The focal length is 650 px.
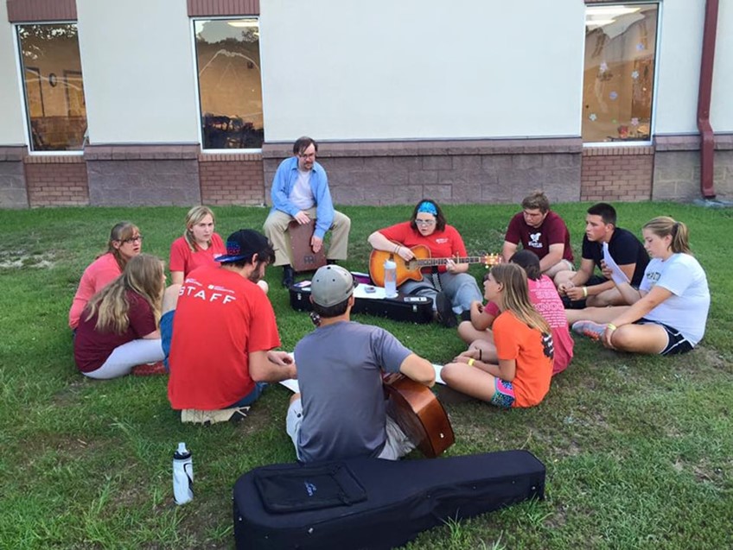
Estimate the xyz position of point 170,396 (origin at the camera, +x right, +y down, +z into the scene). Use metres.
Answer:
(-1.12, 0.70, 3.73)

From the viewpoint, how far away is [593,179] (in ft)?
36.0

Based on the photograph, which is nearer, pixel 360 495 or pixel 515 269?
pixel 360 495

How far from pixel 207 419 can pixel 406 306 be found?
225 centimetres

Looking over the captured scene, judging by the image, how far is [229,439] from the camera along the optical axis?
3643 mm

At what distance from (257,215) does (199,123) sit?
7.18 feet

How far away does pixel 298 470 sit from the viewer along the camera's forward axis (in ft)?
9.30

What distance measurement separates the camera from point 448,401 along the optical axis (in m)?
4.06

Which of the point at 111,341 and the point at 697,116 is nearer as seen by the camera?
the point at 111,341

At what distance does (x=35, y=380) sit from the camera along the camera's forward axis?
4.50 meters

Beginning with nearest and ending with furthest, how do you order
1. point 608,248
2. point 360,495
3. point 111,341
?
point 360,495
point 111,341
point 608,248

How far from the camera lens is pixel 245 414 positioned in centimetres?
388

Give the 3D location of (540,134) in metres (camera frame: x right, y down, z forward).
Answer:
(2.91, -2.35, 10.85)

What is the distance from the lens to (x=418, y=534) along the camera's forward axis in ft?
9.10

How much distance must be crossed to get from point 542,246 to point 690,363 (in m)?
1.96

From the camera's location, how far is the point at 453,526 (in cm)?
281

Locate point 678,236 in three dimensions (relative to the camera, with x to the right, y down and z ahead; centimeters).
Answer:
(216, -27, 450)

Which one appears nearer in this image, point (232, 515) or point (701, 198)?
point (232, 515)

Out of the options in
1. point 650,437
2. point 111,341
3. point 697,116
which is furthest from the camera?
point 697,116

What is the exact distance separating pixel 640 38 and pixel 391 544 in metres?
10.6

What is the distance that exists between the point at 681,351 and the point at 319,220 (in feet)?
12.8

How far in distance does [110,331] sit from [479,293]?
303 cm

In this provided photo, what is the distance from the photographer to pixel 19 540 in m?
2.79
